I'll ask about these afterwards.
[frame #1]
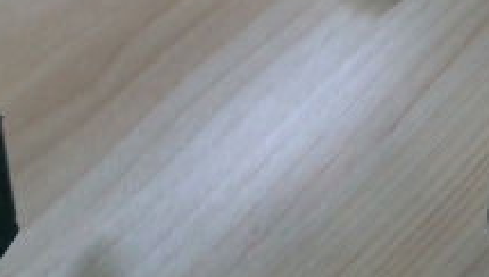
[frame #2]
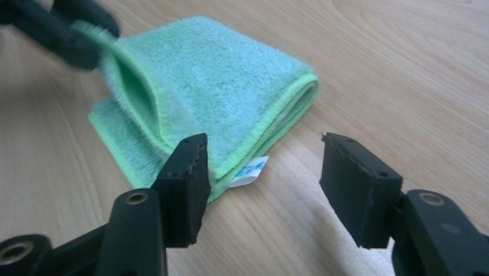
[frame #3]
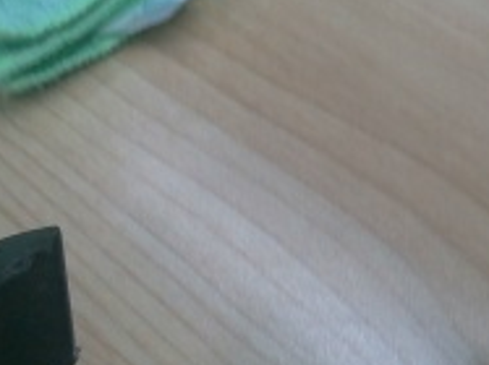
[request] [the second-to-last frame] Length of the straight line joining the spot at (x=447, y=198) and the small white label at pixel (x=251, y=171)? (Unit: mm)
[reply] around 88 mm
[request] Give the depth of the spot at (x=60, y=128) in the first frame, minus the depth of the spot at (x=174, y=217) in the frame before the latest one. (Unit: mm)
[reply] 68 mm
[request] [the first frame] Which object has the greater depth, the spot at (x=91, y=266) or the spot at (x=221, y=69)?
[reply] the spot at (x=221, y=69)
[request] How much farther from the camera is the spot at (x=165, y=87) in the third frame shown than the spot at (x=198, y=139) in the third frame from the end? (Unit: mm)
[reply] 31 mm
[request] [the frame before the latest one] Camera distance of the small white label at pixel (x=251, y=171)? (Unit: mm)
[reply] around 138 mm
